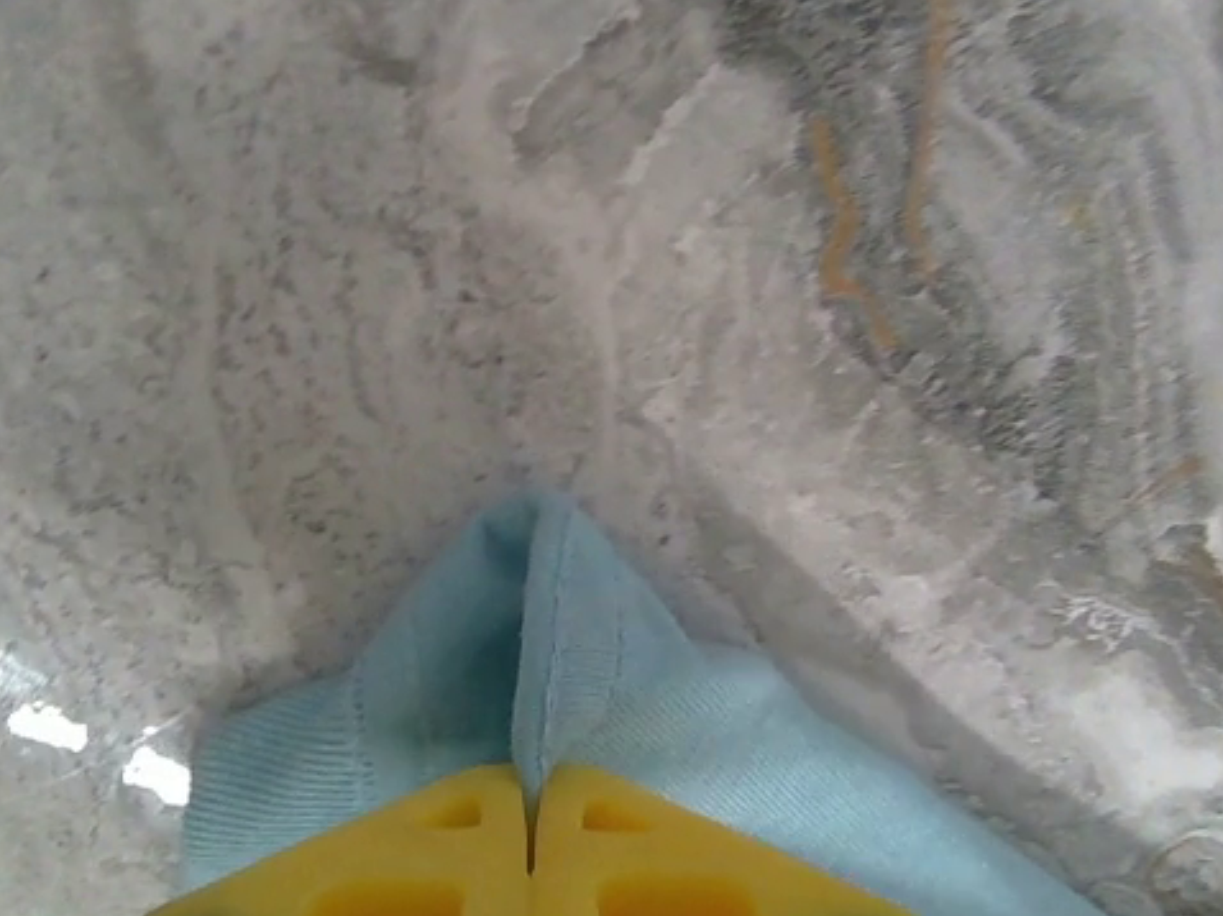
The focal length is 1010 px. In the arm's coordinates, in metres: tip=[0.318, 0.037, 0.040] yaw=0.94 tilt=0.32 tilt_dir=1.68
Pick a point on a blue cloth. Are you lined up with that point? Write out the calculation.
Blue cloth: pixel (533, 653)
Where the gripper would land: (495, 748)
Offset right in the picture ≈ 0.004 m
Offset up in the picture ≈ 0.014 m
Picture right, in the arm's axes = (cos(yaw), sin(yaw)) = (cos(0.94), sin(0.94)) = (0.590, 0.808)
Picture up, in the arm's axes = (-sin(yaw), cos(yaw)) = (-0.808, 0.590)
Move = offset right × picture right + offset up × picture up = 0.004 × (0.590, 0.808) + 0.014 × (-0.808, 0.590) = (-0.009, 0.011) m
Target = tip + move = (0.318, 0.037) + (-0.009, 0.011) = (0.309, 0.048) m
Length of the move = √((-0.009)² + 0.011²) = 0.014 m
Lined up (within 0.02 m)? 0.014 < 0.02, so yes
